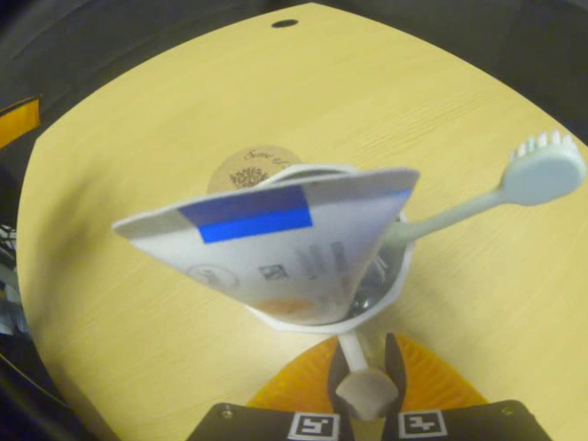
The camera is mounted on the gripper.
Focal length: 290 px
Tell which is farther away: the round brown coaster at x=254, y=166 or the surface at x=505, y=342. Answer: the round brown coaster at x=254, y=166
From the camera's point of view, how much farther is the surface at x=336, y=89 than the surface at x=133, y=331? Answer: approx. 0.099 m
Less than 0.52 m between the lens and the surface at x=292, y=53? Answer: yep
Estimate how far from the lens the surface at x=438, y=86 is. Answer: approx. 0.292 m
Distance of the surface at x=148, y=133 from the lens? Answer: approx. 0.363 m
